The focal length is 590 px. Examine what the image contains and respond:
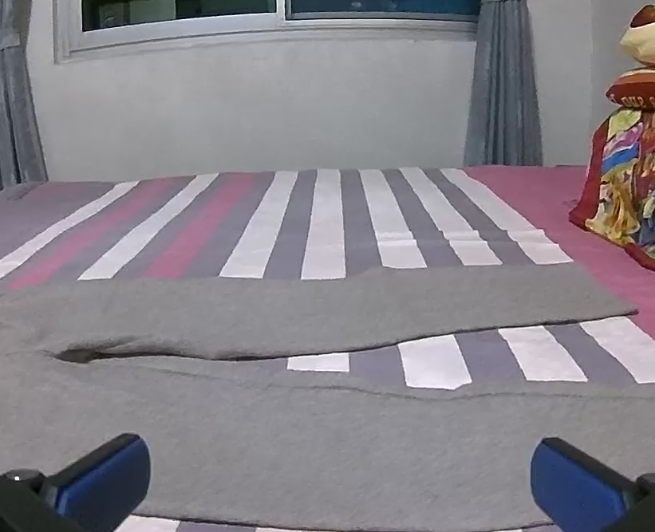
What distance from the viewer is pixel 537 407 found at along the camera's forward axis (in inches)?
17.39

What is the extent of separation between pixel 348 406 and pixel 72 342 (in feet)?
0.909

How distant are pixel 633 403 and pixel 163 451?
37.3 centimetres

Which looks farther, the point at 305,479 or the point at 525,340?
the point at 525,340

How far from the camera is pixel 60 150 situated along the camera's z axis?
2.067m

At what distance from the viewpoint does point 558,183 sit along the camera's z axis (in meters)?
1.304

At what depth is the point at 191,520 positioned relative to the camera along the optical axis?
1.086 ft

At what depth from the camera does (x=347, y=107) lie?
2.101 m

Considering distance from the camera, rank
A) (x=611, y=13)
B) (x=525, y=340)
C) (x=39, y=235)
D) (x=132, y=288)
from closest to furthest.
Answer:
(x=525, y=340), (x=132, y=288), (x=39, y=235), (x=611, y=13)

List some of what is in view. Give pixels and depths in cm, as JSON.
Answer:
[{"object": "grey knit pants", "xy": [326, 423], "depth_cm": 43.4}]

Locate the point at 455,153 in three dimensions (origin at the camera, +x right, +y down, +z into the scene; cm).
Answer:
(47.2, -42.3, 216.7)

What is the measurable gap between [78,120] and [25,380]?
5.923ft

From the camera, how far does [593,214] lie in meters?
0.990

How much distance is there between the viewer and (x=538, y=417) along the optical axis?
429mm

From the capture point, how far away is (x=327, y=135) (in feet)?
6.960

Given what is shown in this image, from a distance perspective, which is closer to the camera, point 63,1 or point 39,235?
point 39,235

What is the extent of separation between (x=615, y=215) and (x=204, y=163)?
1.525 metres

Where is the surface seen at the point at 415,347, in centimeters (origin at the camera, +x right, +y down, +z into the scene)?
(8.2, 7.6, 55.3)
